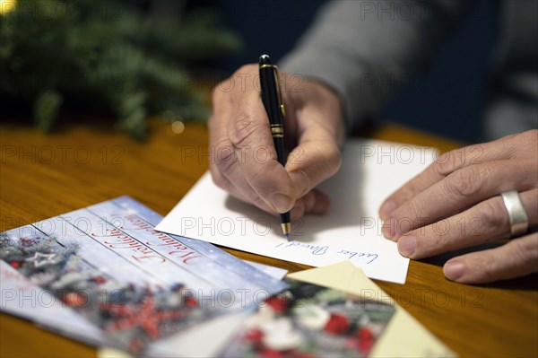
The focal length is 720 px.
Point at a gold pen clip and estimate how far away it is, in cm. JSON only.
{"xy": [279, 88], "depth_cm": 45.3}
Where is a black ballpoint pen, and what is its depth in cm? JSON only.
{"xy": [274, 119], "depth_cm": 44.7}
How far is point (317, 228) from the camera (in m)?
0.449
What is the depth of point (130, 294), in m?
0.365
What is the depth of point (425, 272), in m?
0.410
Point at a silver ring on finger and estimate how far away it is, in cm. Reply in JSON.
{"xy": [516, 213], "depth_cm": 40.2}
